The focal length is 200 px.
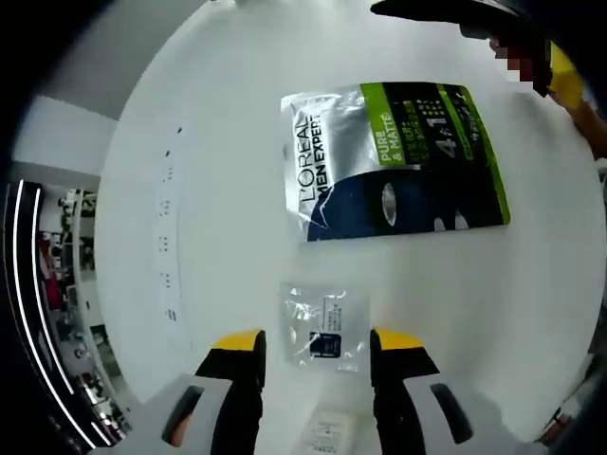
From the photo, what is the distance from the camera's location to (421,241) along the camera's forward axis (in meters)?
0.115

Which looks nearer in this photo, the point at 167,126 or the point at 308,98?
the point at 308,98

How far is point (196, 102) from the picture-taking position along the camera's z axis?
186 mm

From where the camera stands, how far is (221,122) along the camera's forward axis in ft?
0.549

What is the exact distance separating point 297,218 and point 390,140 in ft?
0.277

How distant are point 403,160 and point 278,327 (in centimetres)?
15.0

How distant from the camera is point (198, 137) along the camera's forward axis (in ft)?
0.581

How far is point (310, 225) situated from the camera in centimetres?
13.5

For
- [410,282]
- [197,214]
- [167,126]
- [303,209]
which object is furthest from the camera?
[167,126]

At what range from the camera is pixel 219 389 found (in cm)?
5.1

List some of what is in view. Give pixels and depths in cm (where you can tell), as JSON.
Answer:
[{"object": "small clear sachet", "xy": [323, 325]}, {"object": "desk", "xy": [209, 190], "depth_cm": 16.7}, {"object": "face-mask pouch", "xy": [394, 159], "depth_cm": 11.7}]

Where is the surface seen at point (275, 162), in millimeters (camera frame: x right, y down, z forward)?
(-29, -60, 146)

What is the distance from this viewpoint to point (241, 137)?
158 millimetres

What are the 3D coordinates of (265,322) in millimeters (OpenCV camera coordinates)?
(-38, 66, 147)

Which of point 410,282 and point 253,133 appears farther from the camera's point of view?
point 253,133

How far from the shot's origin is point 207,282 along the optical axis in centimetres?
16.6

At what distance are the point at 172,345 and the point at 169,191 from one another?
0.654 feet

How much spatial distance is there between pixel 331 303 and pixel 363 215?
62mm
